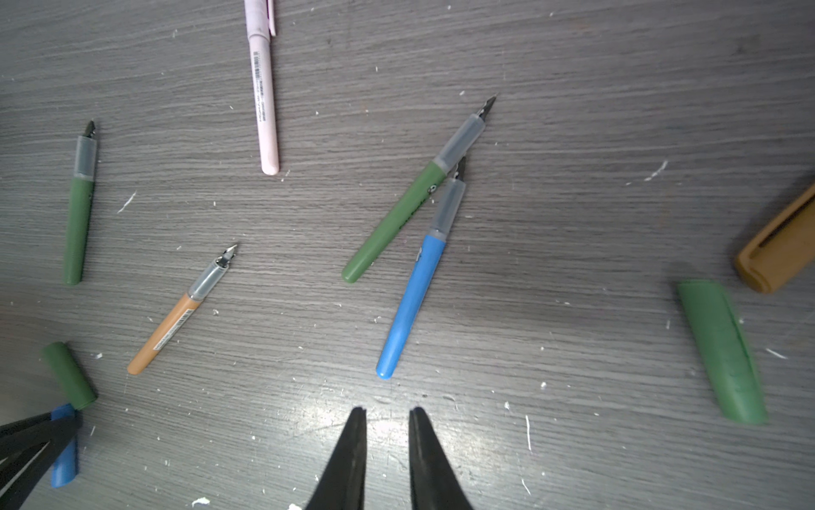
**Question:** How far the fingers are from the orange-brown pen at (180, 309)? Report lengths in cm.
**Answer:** ~17.6 cm

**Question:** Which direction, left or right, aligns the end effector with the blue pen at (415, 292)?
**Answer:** Right

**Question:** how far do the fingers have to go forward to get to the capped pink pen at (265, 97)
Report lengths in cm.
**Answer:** ~14.1 cm

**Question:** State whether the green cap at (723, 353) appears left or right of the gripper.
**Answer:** Right

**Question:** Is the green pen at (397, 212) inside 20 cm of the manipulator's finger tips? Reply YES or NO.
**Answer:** YES

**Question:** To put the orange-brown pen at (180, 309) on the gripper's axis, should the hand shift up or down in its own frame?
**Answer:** Down

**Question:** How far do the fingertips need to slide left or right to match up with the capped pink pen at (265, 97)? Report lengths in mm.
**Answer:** Left: 83 mm

